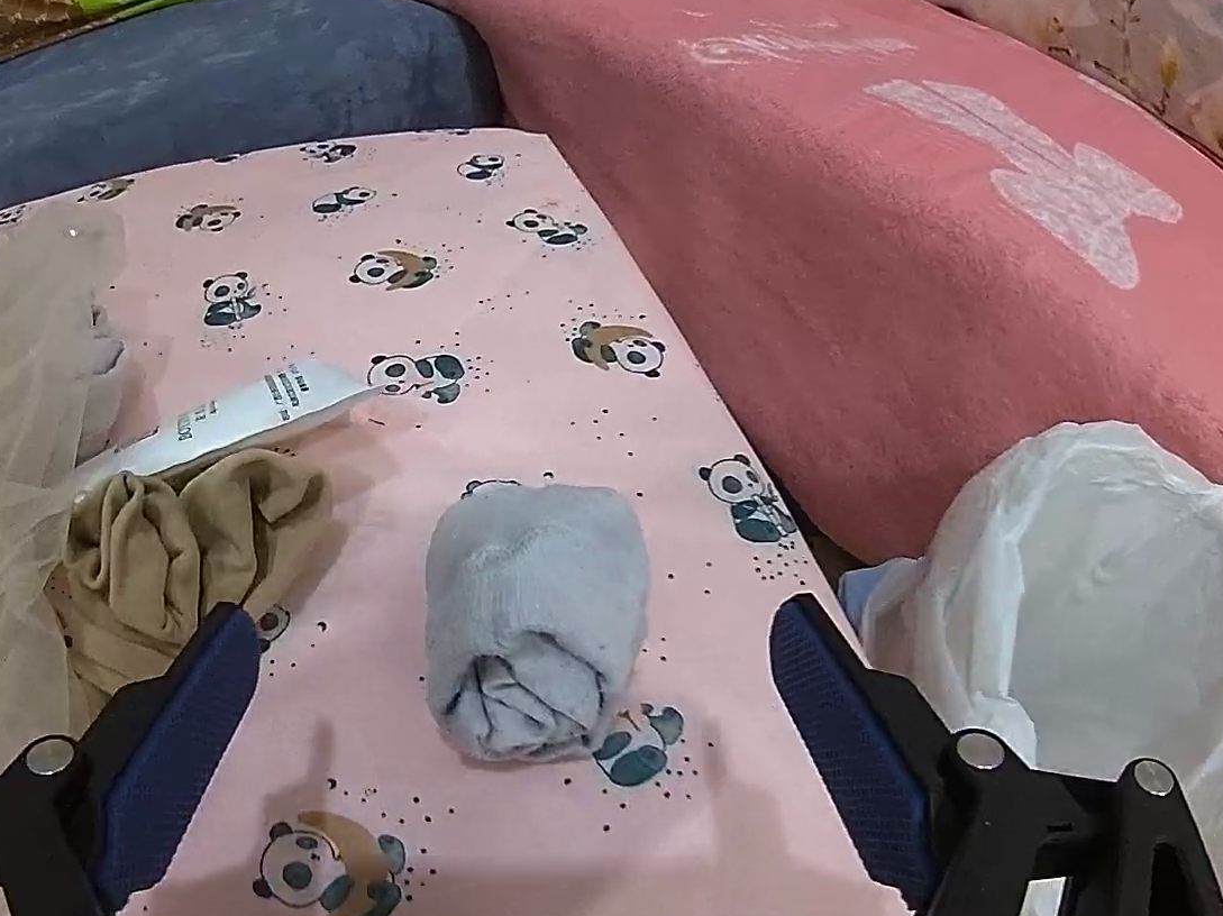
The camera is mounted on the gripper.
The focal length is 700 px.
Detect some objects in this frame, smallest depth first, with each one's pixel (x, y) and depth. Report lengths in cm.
- rolled light blue sock: [537, 596]; 13.1 cm
- khaki cloth: [147, 558]; 14.0 cm
- white plastic packet: [291, 400]; 18.7 cm

